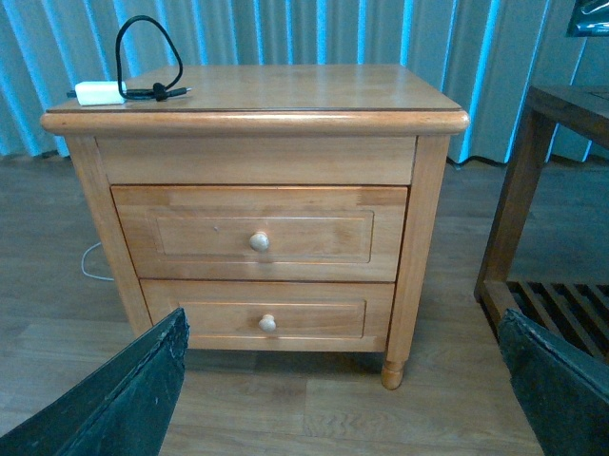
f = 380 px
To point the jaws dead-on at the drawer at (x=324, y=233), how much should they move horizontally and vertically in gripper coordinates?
right by 16 mm, then down by 178 mm
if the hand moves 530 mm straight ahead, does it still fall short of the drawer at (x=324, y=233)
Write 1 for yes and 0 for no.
0
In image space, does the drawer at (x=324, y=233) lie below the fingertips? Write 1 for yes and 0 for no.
0
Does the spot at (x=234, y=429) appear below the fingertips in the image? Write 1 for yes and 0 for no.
1
